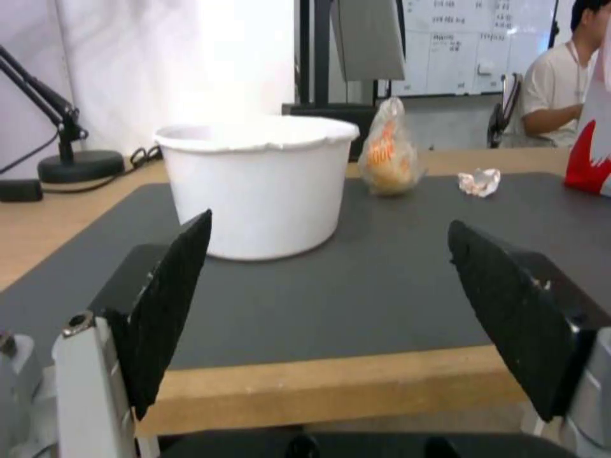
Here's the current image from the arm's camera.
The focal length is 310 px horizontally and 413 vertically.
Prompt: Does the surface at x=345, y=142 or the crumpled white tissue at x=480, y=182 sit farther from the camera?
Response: the crumpled white tissue at x=480, y=182

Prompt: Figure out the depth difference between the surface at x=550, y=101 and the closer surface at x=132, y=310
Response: 1750 millimeters

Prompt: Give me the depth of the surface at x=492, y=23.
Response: 2773 millimeters

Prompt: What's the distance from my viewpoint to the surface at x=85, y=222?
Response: 391 millimeters

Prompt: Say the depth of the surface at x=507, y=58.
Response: 2866 millimeters

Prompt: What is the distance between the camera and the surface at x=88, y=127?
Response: 766 millimeters

